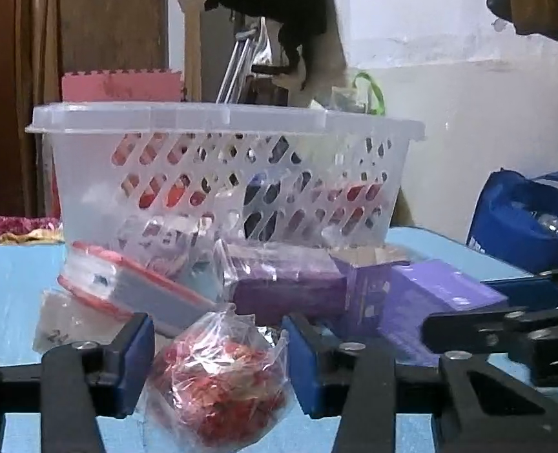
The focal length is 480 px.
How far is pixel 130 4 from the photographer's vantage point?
8.622ft

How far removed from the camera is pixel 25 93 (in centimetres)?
221.8

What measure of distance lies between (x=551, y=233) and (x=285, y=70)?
107.2cm

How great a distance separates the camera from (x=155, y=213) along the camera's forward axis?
0.289 metres

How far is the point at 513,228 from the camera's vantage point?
0.714 meters

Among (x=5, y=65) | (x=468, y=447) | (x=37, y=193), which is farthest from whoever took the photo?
(x=37, y=193)

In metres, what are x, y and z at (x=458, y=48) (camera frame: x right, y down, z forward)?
(0.404, -0.382, 0.956)

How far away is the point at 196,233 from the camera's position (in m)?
0.304

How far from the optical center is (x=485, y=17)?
0.863 m

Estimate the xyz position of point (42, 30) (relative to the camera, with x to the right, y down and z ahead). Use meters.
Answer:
(-1.303, -1.110, 2.313)

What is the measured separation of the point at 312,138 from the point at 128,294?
16.3 centimetres

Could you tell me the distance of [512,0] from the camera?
22.24 inches

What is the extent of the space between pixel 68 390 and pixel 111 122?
0.200 m

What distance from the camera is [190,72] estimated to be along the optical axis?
2.861 meters

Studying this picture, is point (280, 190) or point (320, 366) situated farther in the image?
point (280, 190)

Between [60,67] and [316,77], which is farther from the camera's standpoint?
[60,67]

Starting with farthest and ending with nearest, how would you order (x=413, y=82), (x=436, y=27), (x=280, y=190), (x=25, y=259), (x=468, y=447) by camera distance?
(x=413, y=82) → (x=436, y=27) → (x=25, y=259) → (x=280, y=190) → (x=468, y=447)

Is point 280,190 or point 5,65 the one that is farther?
point 5,65

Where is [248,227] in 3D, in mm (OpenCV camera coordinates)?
(-20, 1, 320)

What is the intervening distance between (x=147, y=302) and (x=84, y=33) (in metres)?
2.840

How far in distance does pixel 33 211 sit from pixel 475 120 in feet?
7.223

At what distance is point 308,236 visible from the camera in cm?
34.3

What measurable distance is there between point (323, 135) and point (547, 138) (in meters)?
0.672
